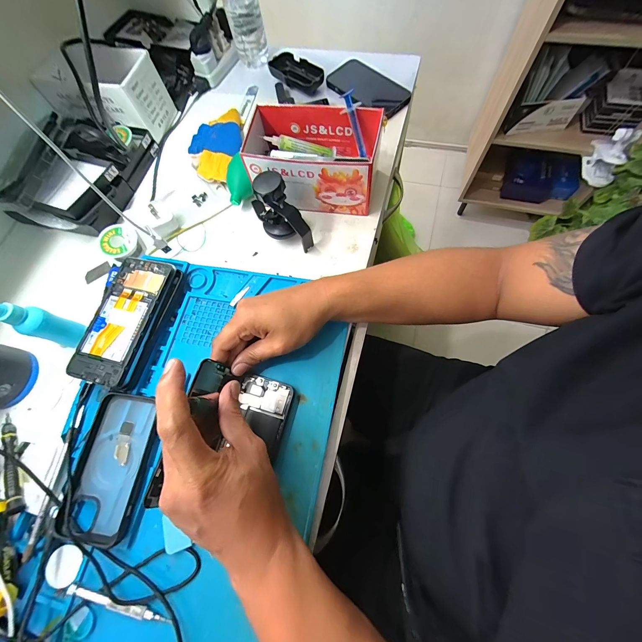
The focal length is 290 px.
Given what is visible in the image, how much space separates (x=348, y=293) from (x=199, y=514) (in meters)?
0.24

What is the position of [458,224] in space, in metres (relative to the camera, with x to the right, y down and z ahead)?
(0.611, -0.429, 1.284)

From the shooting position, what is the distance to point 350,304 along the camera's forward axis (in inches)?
12.99

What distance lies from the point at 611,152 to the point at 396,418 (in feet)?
3.27

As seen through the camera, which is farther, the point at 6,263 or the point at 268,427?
the point at 6,263

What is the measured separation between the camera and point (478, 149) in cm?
119.7

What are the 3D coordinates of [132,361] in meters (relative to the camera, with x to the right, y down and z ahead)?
(-0.228, 0.049, 0.350)

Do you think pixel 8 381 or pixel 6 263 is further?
pixel 6 263

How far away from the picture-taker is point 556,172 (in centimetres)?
108.1

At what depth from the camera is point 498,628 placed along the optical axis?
212mm

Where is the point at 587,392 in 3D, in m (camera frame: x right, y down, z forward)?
(0.186, 0.050, 0.202)

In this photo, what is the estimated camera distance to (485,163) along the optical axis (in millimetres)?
1038

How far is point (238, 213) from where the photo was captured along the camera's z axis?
45.6cm

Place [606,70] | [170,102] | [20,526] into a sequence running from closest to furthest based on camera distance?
[20,526], [170,102], [606,70]

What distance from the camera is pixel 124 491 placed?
0.32 meters

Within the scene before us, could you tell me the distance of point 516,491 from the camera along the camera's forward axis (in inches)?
9.07

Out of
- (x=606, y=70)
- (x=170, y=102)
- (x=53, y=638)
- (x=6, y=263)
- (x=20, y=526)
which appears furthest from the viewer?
(x=606, y=70)

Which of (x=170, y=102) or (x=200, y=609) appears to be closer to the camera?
(x=200, y=609)

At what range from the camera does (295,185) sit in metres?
0.40

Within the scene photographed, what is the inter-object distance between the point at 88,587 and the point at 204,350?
0.26 m

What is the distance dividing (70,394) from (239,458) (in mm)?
293

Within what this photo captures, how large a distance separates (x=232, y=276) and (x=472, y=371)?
0.44m

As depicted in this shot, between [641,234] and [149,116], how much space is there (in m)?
0.67
